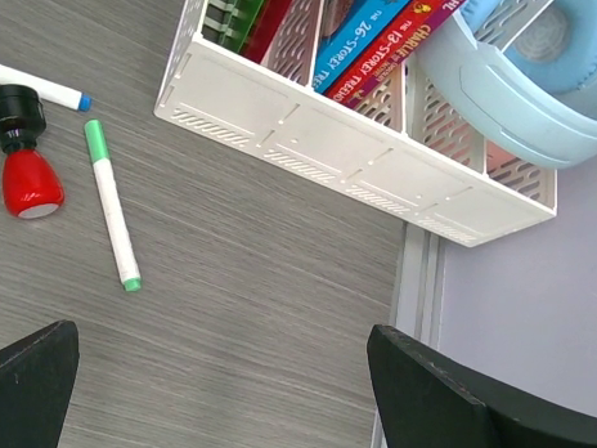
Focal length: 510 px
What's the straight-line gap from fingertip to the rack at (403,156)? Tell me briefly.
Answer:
About 279 mm.
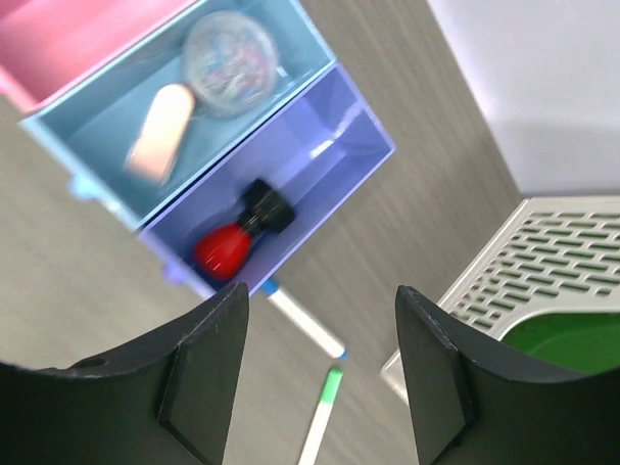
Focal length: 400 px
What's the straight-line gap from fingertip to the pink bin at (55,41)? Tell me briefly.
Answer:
About 251 mm.
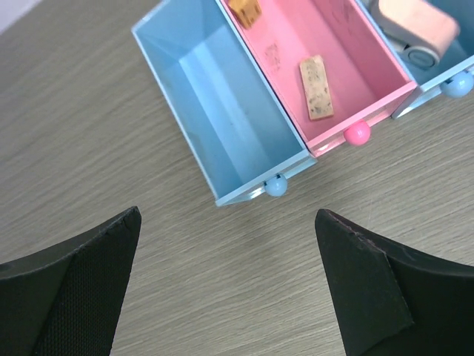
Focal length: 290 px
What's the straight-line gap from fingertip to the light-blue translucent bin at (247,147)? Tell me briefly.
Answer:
About 139 mm.
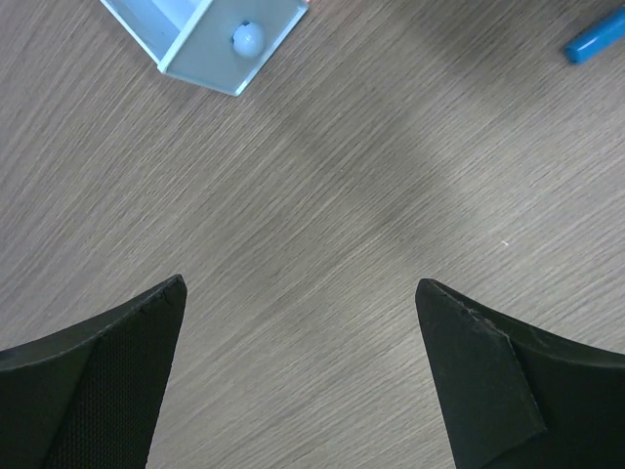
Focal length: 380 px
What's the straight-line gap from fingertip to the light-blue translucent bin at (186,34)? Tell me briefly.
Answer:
About 132 mm.
